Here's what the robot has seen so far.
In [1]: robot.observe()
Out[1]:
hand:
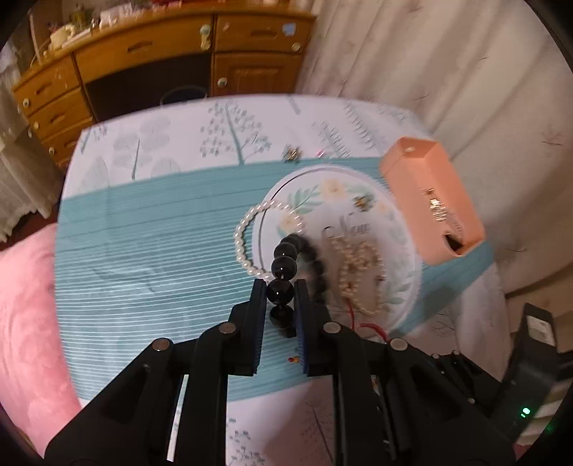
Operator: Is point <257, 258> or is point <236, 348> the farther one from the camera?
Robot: Point <257, 258>
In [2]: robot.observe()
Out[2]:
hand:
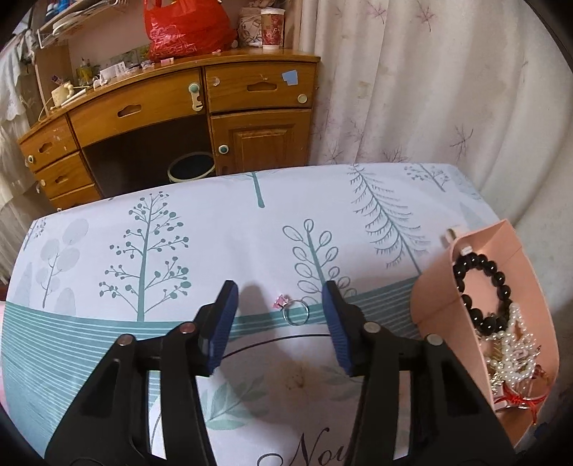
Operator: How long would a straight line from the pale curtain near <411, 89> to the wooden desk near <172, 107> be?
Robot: 66.0cm
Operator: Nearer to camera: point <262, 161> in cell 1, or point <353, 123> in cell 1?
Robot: Point <262, 161> in cell 1
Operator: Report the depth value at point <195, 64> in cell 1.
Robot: 61.4cm
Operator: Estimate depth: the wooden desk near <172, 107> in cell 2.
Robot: 55.7cm
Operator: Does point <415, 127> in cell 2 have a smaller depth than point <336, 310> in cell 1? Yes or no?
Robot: No
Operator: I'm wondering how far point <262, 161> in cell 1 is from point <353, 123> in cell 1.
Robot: 18.1cm
